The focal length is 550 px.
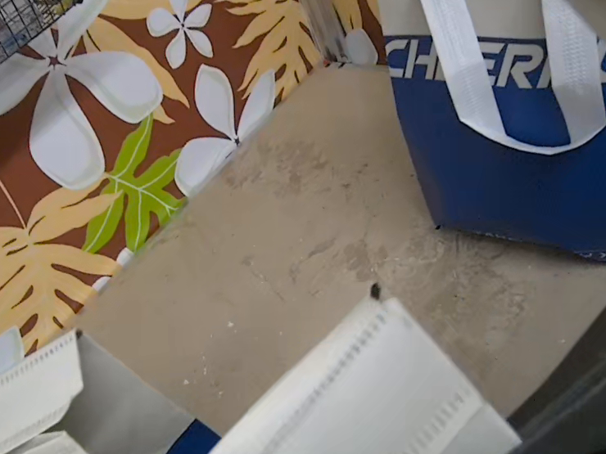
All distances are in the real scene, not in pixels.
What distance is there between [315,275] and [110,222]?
0.33 m

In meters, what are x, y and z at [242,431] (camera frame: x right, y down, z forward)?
(-0.013, 0.041, 0.112)

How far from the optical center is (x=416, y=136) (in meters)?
0.47

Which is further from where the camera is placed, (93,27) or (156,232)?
(156,232)

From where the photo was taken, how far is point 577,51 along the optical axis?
0.32m

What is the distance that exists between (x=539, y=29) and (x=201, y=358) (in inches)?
15.73

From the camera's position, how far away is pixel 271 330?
541 mm

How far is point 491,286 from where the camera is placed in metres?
0.47

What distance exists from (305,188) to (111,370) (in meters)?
0.49

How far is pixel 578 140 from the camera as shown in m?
0.35

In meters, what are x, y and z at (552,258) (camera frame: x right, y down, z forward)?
(0.214, 0.027, 0.464)

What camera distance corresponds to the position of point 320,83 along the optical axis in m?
0.86

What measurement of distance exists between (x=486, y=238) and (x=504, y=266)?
1.48 inches

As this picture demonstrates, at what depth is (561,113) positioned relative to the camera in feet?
1.19

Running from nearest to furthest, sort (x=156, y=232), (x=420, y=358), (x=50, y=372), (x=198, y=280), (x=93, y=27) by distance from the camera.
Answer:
1. (x=420, y=358)
2. (x=50, y=372)
3. (x=198, y=280)
4. (x=93, y=27)
5. (x=156, y=232)

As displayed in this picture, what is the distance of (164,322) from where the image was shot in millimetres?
621

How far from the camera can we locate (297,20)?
90.5 cm

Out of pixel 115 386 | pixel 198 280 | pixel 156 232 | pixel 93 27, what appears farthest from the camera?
pixel 156 232

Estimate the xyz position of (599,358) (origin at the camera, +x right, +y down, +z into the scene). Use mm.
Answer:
(62, 26, 111)

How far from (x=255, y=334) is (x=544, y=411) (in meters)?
0.45

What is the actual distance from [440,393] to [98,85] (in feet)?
2.27

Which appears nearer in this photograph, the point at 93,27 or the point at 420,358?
the point at 420,358

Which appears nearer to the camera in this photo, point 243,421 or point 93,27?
point 243,421
